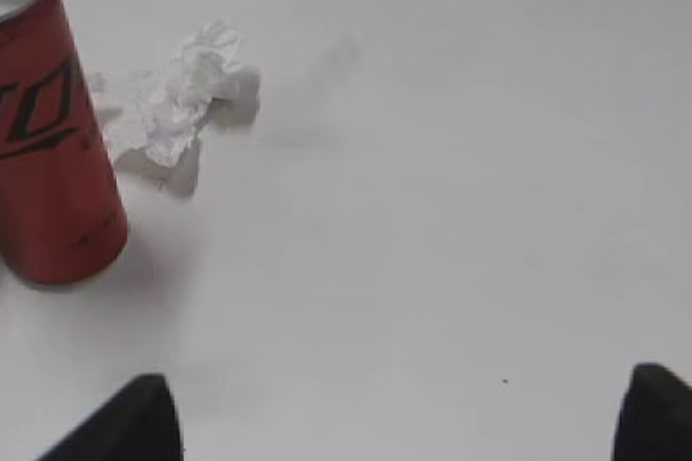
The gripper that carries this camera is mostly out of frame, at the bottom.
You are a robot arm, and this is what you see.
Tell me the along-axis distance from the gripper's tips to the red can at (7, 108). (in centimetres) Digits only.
20.2
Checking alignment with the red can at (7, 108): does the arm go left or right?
left
